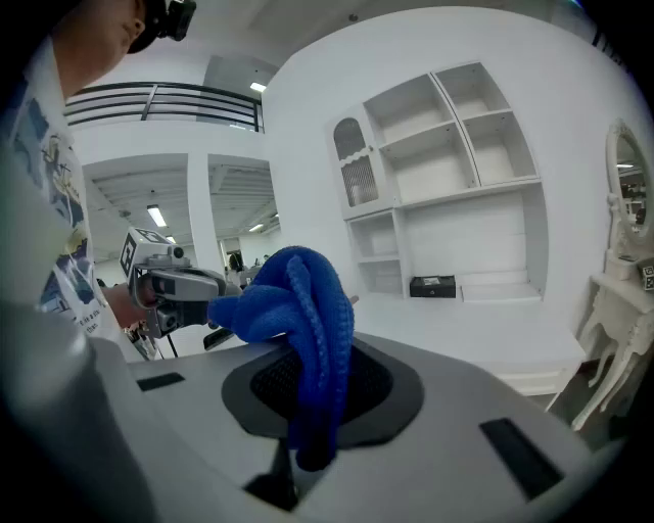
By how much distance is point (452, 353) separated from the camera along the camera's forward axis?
1.142 feet

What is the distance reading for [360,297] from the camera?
948 mm

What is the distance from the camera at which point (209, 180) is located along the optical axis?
177.6 centimetres

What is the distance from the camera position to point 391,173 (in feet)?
2.532

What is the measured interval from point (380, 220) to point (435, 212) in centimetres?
34.3

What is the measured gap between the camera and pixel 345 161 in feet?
2.562

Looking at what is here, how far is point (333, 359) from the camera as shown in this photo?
0.238 feet

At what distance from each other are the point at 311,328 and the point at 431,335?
0.602 metres

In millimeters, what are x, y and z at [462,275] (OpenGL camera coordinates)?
(758, -101, -696)

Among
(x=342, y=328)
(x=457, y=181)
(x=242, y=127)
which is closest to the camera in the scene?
(x=342, y=328)

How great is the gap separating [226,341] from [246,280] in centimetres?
59.7

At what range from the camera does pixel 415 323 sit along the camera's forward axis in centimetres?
56.3

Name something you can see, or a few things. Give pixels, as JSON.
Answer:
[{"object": "blue cloth", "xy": [297, 297]}]

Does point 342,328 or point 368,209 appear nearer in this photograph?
point 342,328

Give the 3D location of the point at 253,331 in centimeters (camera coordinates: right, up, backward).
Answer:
(-4.2, -4.3, -7.9)

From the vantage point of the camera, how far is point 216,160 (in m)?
1.380

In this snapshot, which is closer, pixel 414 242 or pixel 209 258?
pixel 414 242

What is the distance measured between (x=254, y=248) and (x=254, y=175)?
384.2 cm
